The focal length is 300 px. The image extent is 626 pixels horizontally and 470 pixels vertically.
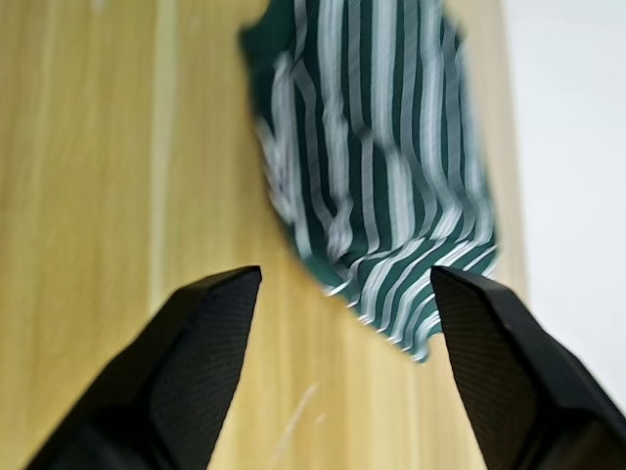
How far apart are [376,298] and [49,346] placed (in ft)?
0.573

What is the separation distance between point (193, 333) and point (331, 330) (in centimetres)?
13.6

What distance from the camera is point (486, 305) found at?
0.067 meters

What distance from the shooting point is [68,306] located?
0.101 metres

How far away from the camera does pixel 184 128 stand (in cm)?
12.8

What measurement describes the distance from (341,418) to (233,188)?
160 millimetres

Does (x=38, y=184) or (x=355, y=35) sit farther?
(x=355, y=35)

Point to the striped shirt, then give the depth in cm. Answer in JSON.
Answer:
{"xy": [380, 186], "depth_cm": 19.8}

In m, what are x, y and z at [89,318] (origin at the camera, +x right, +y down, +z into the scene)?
(-0.080, 0.024, 0.105)

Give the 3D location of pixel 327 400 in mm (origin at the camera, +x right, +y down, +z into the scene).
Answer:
(7, 94, 186)

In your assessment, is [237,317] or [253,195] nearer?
[237,317]

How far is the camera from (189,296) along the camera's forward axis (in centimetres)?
6.9

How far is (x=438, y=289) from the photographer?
94 millimetres

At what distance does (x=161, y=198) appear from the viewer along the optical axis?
0.396 feet

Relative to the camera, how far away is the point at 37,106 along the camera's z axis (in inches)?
3.88

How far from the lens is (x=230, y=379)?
79 millimetres

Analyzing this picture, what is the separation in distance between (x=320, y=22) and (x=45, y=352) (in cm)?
19.9

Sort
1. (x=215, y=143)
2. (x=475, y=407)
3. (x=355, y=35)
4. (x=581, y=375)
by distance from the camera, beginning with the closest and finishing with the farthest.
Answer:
(x=581, y=375) < (x=475, y=407) < (x=215, y=143) < (x=355, y=35)
